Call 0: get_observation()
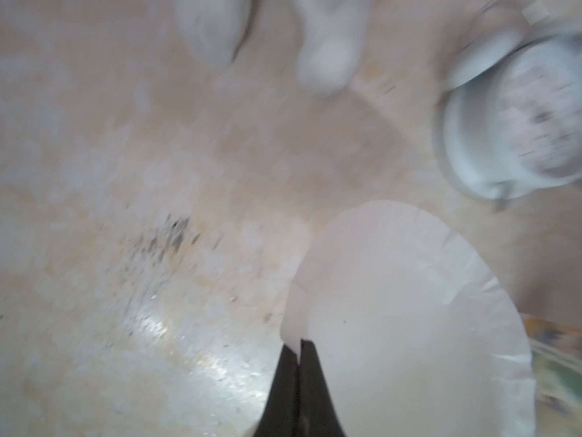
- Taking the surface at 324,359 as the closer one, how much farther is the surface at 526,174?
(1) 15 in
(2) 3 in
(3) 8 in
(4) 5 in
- 2
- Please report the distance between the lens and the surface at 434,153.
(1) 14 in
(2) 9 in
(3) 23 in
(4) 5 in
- 2
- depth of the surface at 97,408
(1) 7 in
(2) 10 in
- 1
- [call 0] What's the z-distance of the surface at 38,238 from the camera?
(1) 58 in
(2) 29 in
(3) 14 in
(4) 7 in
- 4
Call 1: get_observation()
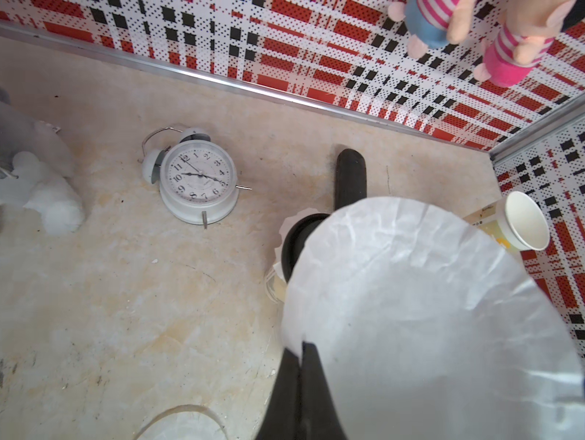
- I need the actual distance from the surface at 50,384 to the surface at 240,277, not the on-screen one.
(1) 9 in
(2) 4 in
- 1
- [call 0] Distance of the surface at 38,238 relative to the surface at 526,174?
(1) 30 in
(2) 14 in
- 2
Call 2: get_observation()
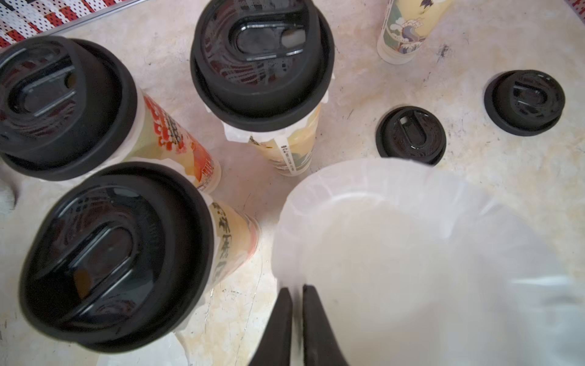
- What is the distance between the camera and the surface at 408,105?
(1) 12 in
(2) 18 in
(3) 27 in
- 1
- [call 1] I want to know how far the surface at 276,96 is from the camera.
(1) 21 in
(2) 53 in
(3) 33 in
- 1
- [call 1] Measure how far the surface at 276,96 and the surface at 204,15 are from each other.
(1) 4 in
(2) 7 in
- 2
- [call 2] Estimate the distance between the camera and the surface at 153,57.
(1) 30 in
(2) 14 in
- 2
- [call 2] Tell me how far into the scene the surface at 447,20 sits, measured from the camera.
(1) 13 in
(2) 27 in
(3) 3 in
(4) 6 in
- 1
